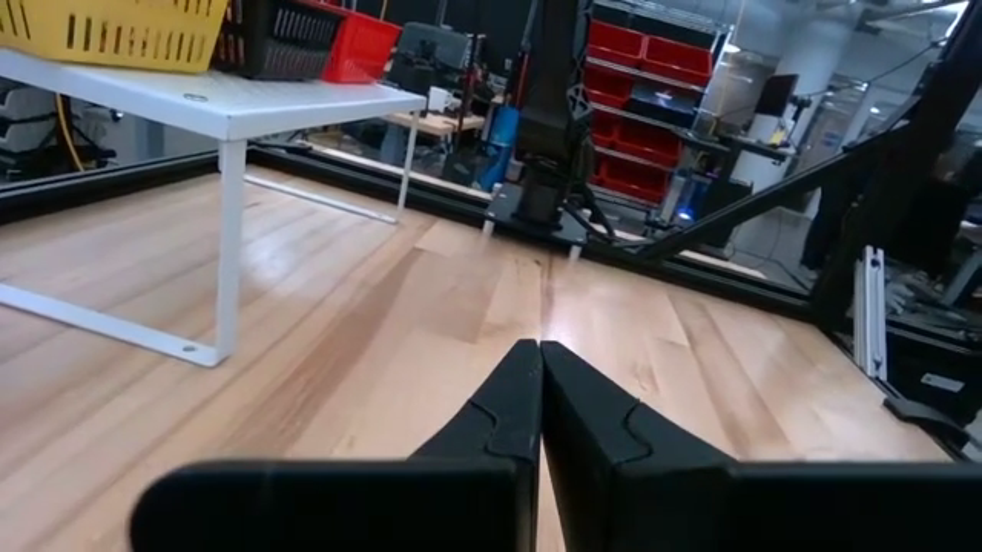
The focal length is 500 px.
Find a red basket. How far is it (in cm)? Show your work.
Location: (680, 62)
Opposite edges: (645, 53), (710, 70)
Size in pixels = √((710 − 645)² + (70 − 53)²) = 67 px
Physical size ≈ 48.0 cm
Distance = focal length × physical size ÷ size in pixels = 500 × 48.0 ÷ 67 = 358.2 cm
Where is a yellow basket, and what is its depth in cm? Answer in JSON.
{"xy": [120, 32], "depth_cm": 23.2}
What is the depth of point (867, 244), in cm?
55.1
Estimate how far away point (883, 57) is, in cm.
413.4
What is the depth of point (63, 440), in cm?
20.7
